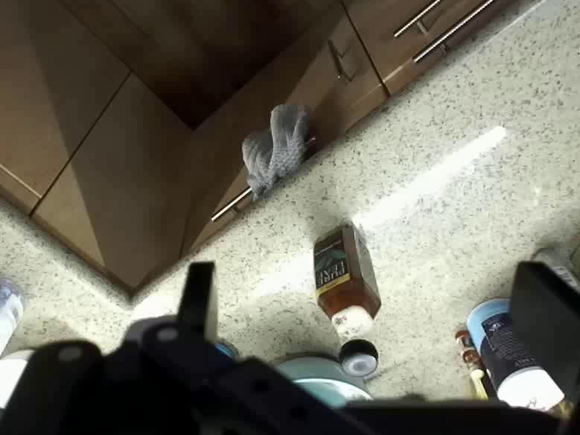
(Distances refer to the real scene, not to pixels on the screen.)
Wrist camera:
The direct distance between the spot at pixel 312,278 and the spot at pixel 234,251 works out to 120 mm.
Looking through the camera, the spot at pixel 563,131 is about 672 mm away.
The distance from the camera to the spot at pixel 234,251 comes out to 755 mm.
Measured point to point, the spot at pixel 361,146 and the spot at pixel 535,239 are 283 mm apart.
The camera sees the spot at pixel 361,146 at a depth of 677 mm.
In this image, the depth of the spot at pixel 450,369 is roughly 890 mm.
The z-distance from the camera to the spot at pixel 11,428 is 85 mm.
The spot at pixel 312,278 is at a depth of 784 mm.
